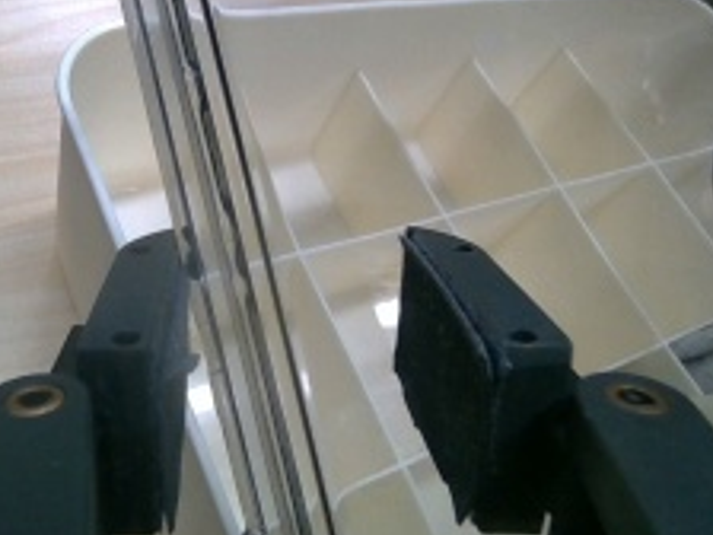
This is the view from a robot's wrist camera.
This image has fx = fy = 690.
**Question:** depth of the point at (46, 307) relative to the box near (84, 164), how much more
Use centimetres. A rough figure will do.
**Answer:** about 6 cm

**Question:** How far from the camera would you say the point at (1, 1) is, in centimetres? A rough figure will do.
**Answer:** about 25 cm

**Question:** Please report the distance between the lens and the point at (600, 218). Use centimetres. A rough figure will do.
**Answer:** about 32 cm

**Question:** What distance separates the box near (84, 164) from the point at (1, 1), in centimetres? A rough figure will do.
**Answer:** about 16 cm

